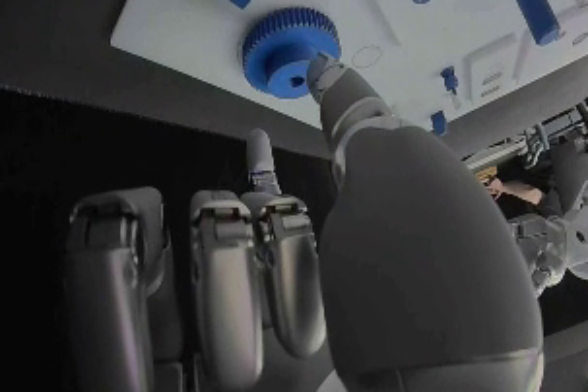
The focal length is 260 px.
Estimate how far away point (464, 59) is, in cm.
21.9
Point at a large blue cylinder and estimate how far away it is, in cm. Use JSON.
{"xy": [542, 22], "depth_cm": 10.1}
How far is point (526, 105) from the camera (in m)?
0.43
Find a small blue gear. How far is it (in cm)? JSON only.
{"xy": [280, 49], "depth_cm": 13.6}
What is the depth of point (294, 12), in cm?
12.6
